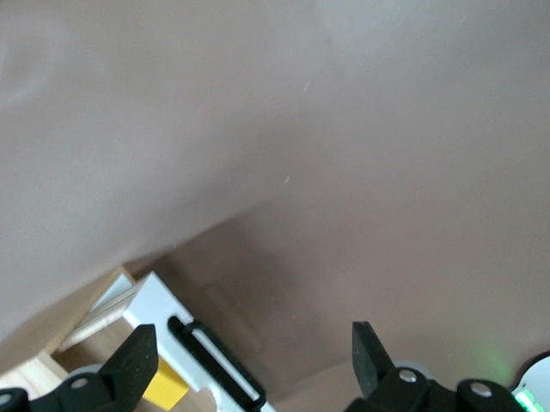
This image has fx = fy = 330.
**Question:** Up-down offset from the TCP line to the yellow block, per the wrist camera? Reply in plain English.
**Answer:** Estimate: 8.4 inches down.

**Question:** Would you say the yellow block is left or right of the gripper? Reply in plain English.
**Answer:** Left, judging by the image.

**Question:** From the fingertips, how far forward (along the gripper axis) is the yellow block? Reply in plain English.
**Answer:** I'd say 10.1 inches.

